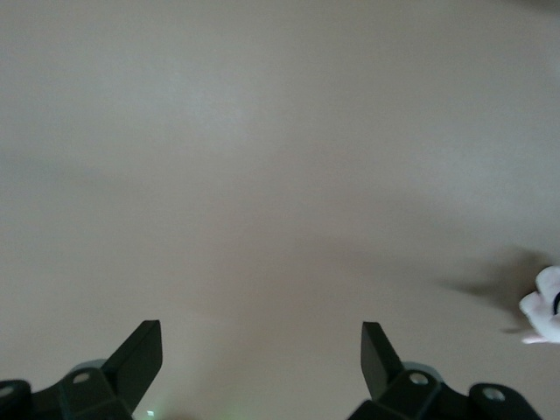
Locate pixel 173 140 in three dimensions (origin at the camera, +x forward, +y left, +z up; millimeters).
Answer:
(595, 192, 129)

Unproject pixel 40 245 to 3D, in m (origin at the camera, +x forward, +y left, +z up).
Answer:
(0.651, 0.469, -0.061)

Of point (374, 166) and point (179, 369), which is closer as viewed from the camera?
point (374, 166)

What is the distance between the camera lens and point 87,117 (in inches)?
23.55

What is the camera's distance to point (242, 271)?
2.070 ft

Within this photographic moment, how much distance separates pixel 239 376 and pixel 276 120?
1.637ft

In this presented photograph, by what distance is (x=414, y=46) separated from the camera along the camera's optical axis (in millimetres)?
539

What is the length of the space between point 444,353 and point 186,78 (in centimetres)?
68.2

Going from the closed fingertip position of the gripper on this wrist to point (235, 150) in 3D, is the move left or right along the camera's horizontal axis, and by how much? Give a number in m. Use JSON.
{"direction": "left", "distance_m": 0.071}

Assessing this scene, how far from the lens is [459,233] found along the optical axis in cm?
58.8

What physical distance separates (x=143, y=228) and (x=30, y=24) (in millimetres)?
394

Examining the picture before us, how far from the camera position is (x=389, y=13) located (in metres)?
0.533

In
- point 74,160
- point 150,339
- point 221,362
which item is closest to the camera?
point 150,339

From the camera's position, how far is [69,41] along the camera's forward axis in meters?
0.576

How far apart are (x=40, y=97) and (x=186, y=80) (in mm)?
269

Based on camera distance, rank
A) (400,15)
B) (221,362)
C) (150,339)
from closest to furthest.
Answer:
(150,339)
(400,15)
(221,362)

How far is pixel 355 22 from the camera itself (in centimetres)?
53.9

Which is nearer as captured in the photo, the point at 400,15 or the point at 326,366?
the point at 400,15

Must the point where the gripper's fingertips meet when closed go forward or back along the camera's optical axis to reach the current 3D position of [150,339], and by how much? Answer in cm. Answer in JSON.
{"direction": "back", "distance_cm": 2.5}

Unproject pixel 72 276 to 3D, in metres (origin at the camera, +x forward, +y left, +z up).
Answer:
(0.659, 0.412, -0.124)

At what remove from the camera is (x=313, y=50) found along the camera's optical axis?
551mm

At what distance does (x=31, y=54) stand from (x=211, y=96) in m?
0.323

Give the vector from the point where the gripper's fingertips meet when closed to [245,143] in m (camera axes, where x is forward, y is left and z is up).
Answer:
(0.422, 0.054, 0.184)

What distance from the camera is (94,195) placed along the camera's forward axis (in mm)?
624

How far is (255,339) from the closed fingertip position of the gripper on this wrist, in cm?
52.5

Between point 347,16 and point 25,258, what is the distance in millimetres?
740

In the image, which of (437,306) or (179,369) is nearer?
(437,306)
